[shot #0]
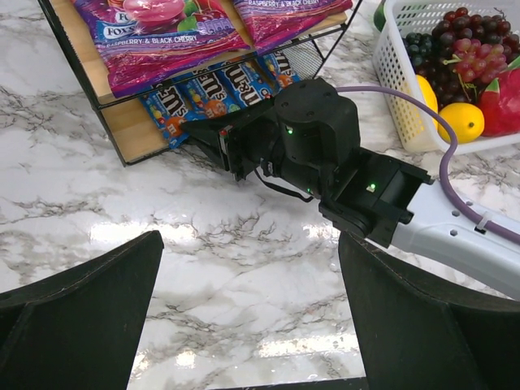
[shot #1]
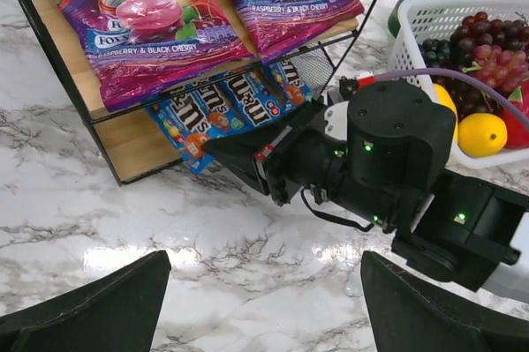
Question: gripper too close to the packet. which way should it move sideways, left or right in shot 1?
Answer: Right

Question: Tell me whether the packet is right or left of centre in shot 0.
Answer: Left

